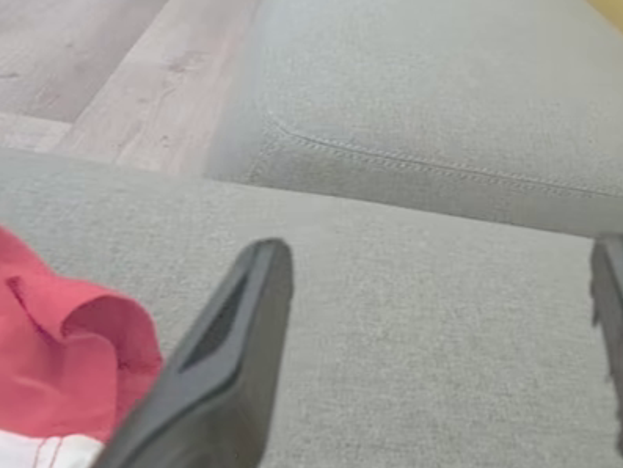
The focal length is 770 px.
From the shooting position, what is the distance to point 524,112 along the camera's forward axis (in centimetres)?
68.1

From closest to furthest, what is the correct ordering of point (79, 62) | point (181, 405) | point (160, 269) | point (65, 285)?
point (181, 405) < point (65, 285) < point (160, 269) < point (79, 62)

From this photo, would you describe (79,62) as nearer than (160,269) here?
No

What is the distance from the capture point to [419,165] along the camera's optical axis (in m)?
0.617

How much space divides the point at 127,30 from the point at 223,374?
67.64 inches

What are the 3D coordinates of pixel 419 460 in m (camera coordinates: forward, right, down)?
(0.279, 0.039, 0.082)

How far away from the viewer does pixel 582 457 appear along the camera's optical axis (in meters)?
0.287

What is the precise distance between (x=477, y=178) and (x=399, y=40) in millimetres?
226

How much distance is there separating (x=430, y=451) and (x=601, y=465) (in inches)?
2.66

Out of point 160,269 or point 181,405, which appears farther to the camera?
point 160,269

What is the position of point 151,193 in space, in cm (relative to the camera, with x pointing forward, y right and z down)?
(44.2, -8.7, -2.3)

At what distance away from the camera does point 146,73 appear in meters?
1.517

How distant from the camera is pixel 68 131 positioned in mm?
1255

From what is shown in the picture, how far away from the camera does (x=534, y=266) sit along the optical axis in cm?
42.2

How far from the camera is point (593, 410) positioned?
31.1cm

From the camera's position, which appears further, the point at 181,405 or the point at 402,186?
the point at 402,186

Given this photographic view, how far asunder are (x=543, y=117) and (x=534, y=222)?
0.370 ft

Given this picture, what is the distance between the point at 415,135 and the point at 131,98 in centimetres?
87.9

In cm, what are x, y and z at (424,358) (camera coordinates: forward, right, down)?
(32.7, 4.8, 5.3)

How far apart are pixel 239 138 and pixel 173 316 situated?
342mm

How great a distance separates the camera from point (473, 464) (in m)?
0.280

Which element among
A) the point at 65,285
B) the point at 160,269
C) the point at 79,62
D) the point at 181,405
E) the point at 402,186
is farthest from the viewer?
the point at 79,62

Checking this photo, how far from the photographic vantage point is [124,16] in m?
1.766
